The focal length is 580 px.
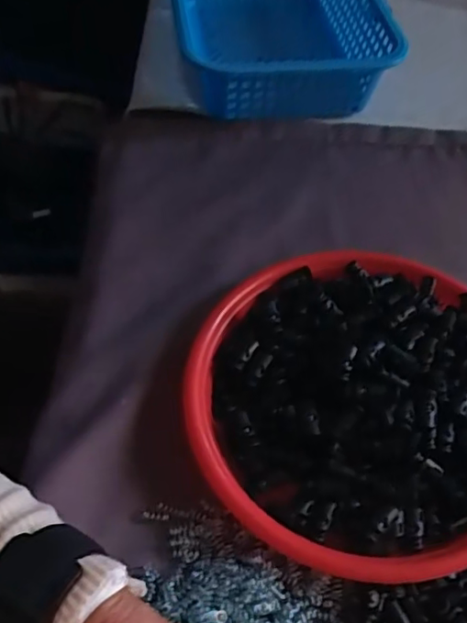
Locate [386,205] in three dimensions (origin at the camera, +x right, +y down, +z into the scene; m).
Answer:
(0.146, -0.100, 0.553)

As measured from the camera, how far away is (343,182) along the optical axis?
56.8 cm

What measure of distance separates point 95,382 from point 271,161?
11.16 inches

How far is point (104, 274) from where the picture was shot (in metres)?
0.515

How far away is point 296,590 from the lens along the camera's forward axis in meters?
0.347

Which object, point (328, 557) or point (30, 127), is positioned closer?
point (328, 557)

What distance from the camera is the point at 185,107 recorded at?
64.1 centimetres

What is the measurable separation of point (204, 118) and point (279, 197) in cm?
13.9

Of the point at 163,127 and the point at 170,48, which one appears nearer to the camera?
the point at 163,127

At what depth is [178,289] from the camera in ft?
1.658

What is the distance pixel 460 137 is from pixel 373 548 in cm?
45.3

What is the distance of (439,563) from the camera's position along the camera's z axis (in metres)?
0.336

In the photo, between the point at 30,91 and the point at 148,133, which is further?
the point at 30,91

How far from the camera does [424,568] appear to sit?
0.335 meters

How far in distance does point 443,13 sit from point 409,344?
558 millimetres

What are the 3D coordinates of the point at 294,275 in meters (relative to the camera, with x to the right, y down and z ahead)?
(0.050, -0.029, 0.474)

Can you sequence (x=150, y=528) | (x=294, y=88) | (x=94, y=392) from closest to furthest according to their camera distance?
(x=150, y=528), (x=94, y=392), (x=294, y=88)

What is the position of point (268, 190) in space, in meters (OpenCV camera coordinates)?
(0.034, -0.115, 0.563)

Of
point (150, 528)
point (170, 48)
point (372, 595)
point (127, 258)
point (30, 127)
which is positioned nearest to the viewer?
point (372, 595)

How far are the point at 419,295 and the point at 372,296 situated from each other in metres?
0.038

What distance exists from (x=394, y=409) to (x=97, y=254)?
29.8cm

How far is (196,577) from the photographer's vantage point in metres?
0.348

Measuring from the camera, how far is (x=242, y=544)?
36.1cm
